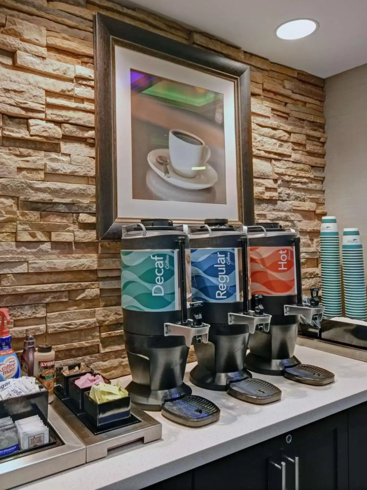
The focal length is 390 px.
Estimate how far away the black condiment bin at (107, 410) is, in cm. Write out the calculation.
Opposite edges: (84, 410), (130, 410)
Physical size ≈ 11.3 cm
Size in the image = 130 - 84 = 46 px
Depth = focal length × physical size / size in the image = 390 × 11.3 / 46 = 95.8 cm
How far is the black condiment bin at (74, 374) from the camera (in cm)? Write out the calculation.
Opposite edges: (55, 372), (93, 372)
Physical size ≈ 11.6 cm
Size in the image = 93 - 55 = 38 px
Depth = focal length × physical size / size in the image = 390 × 11.6 / 38 = 119.1 cm
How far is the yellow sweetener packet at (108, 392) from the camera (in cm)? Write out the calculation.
Opposite edges: (90, 398), (125, 389)
Physical size ≈ 9.2 cm
Size in the image = √((125 - 90)² + (398 - 389)²) = 36 px
Depth = focal length × physical size / size in the image = 390 × 9.2 / 36 = 99.7 cm
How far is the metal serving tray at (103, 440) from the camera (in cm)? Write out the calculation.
Opposite edges: (54, 410), (160, 423)
Physical size ≈ 26.1 cm
Size in the image = √((160 - 54)² + (423 - 410)²) = 107 px
Depth = focal length × physical size / size in the image = 390 × 26.1 / 107 = 95.1 cm
